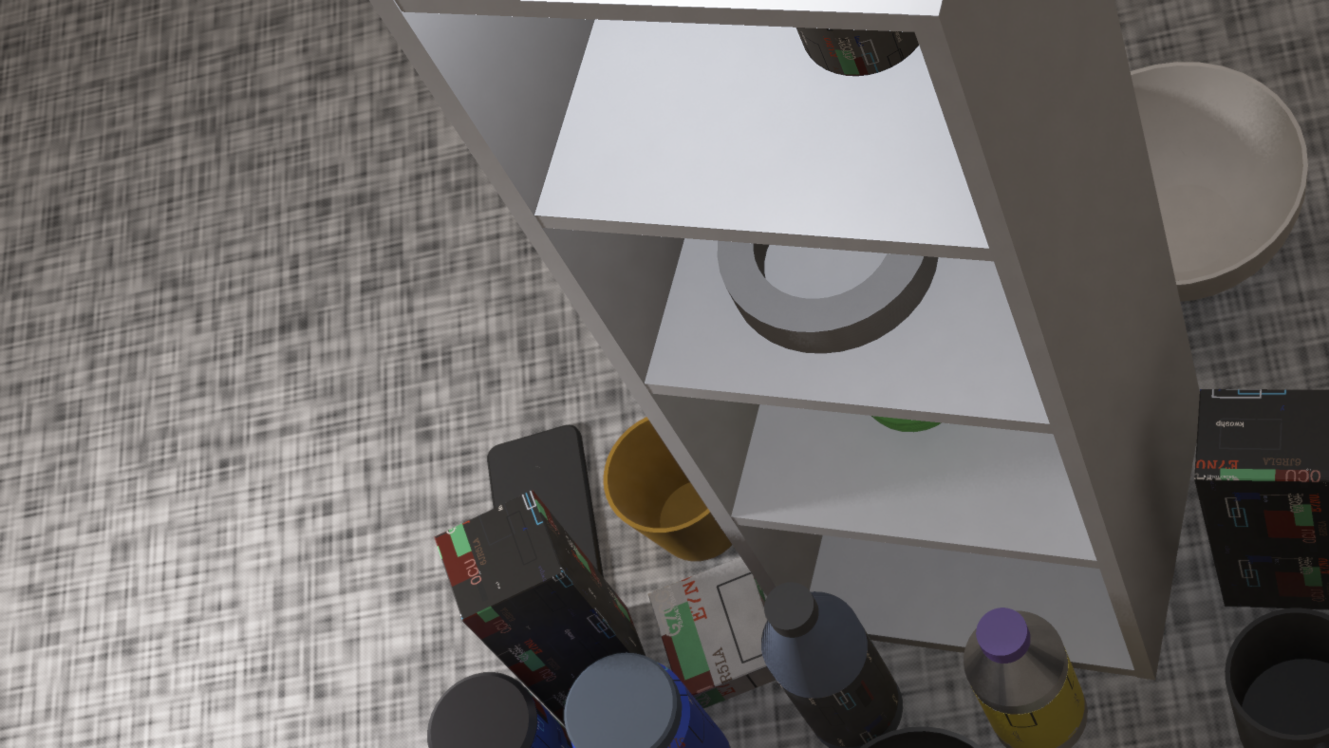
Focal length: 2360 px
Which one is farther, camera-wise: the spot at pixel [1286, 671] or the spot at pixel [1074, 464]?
the spot at pixel [1286, 671]
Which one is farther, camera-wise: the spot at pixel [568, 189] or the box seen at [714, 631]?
the box seen at [714, 631]
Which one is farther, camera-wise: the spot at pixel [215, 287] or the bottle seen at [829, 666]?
the spot at pixel [215, 287]
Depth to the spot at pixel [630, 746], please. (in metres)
around 1.43m
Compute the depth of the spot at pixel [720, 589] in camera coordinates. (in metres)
around 1.58m
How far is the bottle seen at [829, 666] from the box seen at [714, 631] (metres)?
around 0.17m
